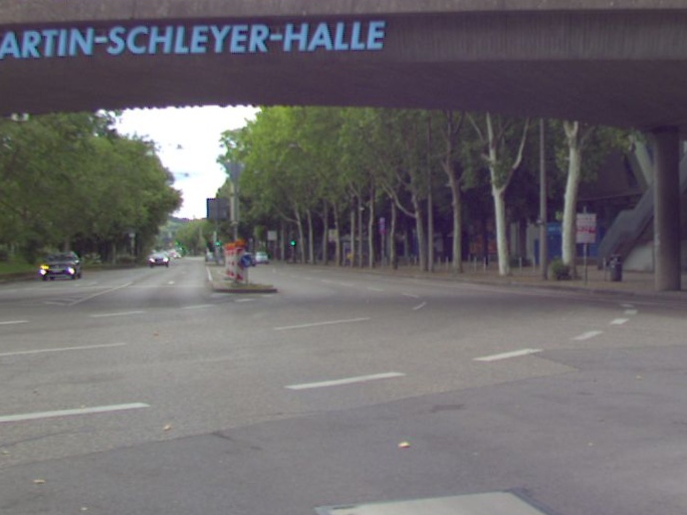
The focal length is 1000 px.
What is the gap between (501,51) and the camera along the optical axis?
2165cm

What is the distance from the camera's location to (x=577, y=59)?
22027 millimetres

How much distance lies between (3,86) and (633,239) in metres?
36.5

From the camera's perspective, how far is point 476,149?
50518 millimetres

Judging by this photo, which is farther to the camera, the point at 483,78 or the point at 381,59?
the point at 483,78

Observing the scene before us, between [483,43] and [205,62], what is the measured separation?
6.37m

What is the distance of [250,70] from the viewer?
24.1 m

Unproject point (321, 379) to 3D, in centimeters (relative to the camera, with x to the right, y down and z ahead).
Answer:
(-19, 117, 988)

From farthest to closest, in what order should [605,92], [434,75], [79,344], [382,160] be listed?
1. [382,160]
2. [605,92]
3. [434,75]
4. [79,344]

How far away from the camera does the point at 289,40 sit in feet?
72.8

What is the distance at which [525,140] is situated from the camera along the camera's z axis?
174ft

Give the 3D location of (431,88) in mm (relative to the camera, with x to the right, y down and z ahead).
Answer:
(2383, -4352, 26408)

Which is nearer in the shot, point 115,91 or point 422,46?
point 422,46

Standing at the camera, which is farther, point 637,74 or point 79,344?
point 637,74

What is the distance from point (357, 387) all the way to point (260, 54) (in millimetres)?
14481

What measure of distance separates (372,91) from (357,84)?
1.14 meters

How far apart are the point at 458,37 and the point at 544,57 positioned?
2039 mm

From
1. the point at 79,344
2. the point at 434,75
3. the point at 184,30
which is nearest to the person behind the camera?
the point at 79,344

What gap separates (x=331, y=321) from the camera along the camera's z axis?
57.5ft

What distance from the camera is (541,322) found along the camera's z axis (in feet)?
55.7

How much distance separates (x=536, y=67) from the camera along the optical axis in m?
23.0

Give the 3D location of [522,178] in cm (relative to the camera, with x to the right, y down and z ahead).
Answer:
(1150, -489, 6284)

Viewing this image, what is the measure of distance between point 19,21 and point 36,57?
96 centimetres
